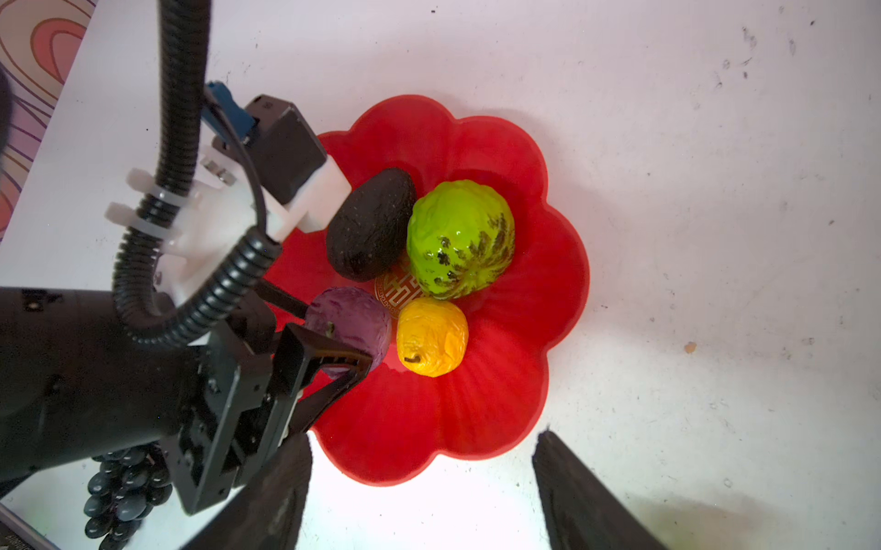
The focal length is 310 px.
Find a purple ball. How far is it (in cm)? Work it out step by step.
Pixel: (347, 316)
Opposite edges: (317, 297), (389, 345)
Size in pixels = √((389 − 317)² + (345 − 297)²) = 87 px
True size ≈ 5.8 cm
Distance = focal length × true size ÷ size in pixels = 310 × 5.8 ÷ 87 = 20.7 cm
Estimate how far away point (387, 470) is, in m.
0.196
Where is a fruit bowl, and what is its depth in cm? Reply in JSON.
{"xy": [466, 413], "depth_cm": 20.6}
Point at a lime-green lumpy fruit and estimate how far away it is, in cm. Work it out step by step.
Pixel: (460, 230)
Opposite edges: (407, 245), (514, 232)
Size in pixels = √((514 − 407)² + (245 − 232)²) = 108 px
True size ≈ 6.8 cm
Distance = focal length × true size ÷ size in pixels = 310 × 6.8 ÷ 108 = 19.5 cm
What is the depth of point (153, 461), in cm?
26.5
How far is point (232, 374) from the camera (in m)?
0.109
